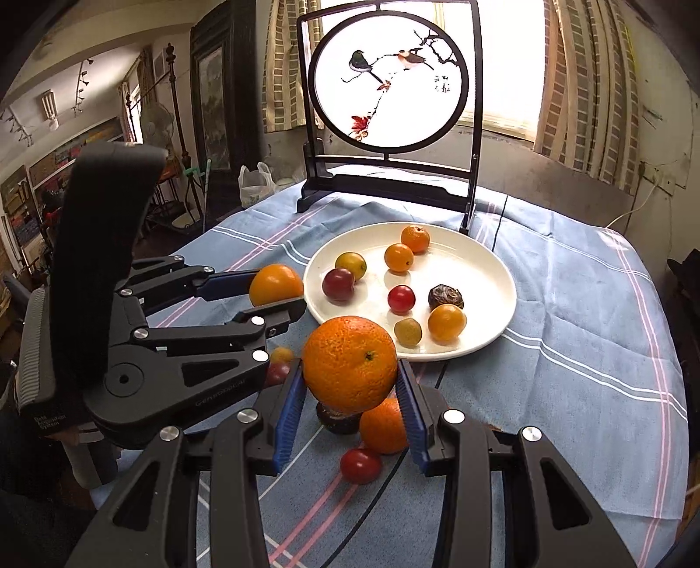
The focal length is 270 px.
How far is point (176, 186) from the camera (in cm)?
232.4
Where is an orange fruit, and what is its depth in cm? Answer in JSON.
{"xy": [348, 355], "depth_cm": 10.5}
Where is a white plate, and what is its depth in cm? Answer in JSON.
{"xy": [455, 261], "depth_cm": 36.1}
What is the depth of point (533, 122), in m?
0.710
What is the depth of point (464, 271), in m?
0.345
